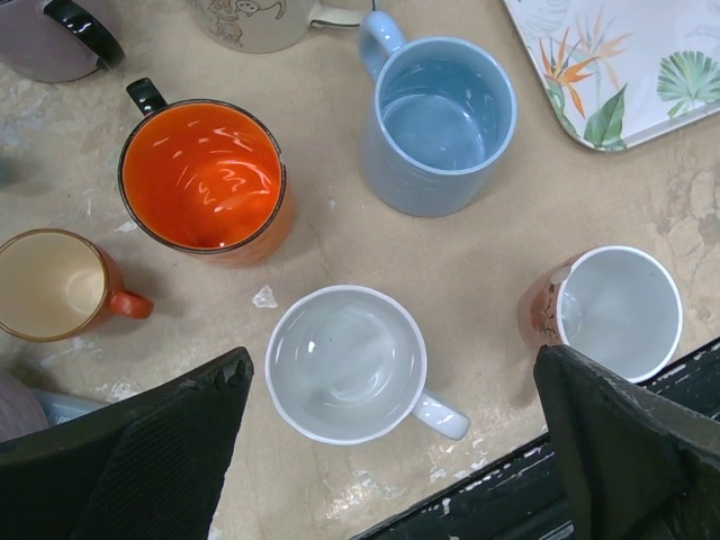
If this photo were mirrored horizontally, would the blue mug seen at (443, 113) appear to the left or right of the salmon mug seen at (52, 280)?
left

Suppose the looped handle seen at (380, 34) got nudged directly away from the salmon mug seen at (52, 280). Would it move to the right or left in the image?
right

